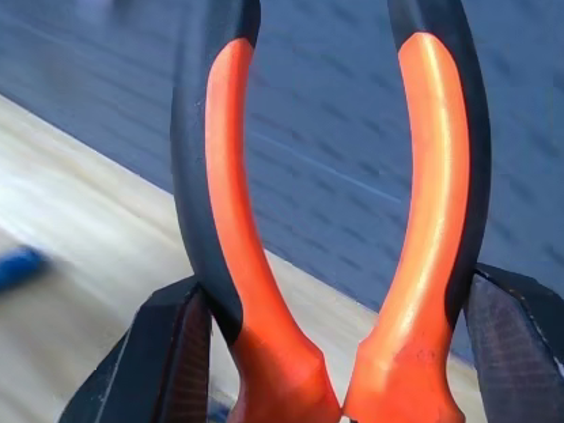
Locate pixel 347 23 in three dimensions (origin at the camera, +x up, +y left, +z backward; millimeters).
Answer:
(84, -30, -244)

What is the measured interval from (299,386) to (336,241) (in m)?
0.249

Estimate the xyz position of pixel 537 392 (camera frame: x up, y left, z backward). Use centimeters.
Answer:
(-2.5, -3.5, -7.1)

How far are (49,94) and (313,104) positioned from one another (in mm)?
299

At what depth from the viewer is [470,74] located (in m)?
0.097

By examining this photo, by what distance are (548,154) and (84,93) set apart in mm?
354

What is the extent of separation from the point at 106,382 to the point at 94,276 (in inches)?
12.78

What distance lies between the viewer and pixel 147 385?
6.7cm

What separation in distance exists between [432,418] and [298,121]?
0.744 ft

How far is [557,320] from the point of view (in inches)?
2.95

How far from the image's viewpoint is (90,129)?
0.466m

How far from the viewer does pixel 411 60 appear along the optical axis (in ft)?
0.322

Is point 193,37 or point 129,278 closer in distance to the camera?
point 193,37

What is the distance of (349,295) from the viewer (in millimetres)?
350

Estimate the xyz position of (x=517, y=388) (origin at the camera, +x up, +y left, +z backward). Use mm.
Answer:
(-26, -35, -77)

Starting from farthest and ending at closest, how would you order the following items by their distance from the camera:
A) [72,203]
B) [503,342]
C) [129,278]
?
[72,203] > [129,278] > [503,342]

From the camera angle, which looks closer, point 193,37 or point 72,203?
point 193,37

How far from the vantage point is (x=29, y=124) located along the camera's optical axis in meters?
0.519

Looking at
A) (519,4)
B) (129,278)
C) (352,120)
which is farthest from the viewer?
(129,278)

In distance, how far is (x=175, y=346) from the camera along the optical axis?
0.249 ft

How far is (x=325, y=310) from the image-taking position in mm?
348

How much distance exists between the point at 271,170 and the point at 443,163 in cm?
24.6

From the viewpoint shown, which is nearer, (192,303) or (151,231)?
(192,303)
